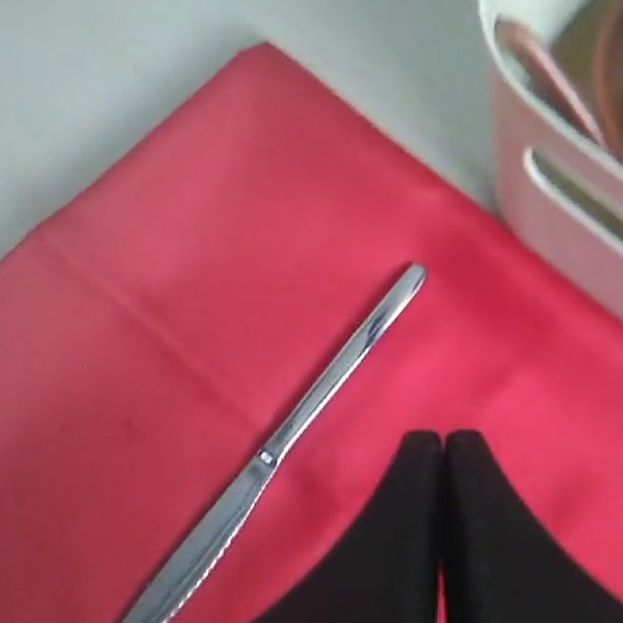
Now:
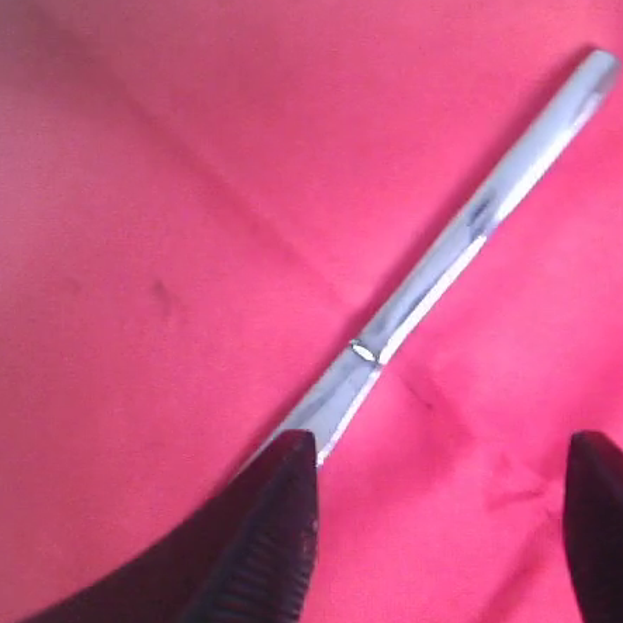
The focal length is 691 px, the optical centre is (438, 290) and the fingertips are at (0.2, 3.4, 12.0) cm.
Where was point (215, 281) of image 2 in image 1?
[166, 418]
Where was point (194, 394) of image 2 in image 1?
[147, 496]
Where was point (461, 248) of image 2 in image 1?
[334, 383]
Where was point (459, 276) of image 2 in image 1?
[329, 403]
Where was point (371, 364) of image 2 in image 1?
[271, 465]
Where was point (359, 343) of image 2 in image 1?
[265, 452]
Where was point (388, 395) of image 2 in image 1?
[282, 485]
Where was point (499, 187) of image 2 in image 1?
[356, 345]
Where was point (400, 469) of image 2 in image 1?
[290, 533]
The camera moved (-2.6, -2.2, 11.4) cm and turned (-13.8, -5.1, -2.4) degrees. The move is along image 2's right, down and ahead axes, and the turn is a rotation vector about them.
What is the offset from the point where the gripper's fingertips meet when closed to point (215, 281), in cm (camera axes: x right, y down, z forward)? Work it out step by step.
Same point in image 1: (166, 418)
Lens distortion: too large to triangulate
Depth ≈ 20.0 cm
Right of the camera = (x - centre x) × depth / focal length = (215 - 438) × 20.0 / 691 = -6.5 cm
Down from the camera = (y - centre y) × depth / focal length = (281 - 290) × 20.0 / 691 = -0.3 cm
Offset = (right, down, depth) - fingertips = (-6.5, -0.3, 20.0) - (0.2, 3.4, 12.0) = (-6.7, -3.7, 8.0) cm
Between the fingers? no
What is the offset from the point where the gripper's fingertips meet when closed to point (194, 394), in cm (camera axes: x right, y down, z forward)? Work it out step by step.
Same point in image 1: (147, 496)
Lens distortion: small
Corrected for the turn = (147, 496) rotated by (13.8, 5.1, 2.4) degrees = (222, 310)
Parallax in y = 310 - 394 = -84 px
Pixels from centre = 310 - 290 = 20 px
Depth = (focal length × move down - pixels from centre × move ahead) / parallax = (691 × (-2.2) - 20 × 11.4) / (-84) = (-1520.2 - 228) / (-84) = -1748.2 / (-84) = 20.8 cm
Right of the camera = (x - centre x) × depth / focal length = (194 - 438) × 20.8 / 691 = -7.3 cm
Down from the camera = (y - centre y) × depth / focal length = (394 - 290) × 20.8 / 691 = 3.1 cm
Offset = (right, down, depth) - fingertips = (-7.3, 3.1, 20.8) - (0.2, 3.4, 12.0) = (-7.5, -0.3, 8.8) cm
Between the fingers? no
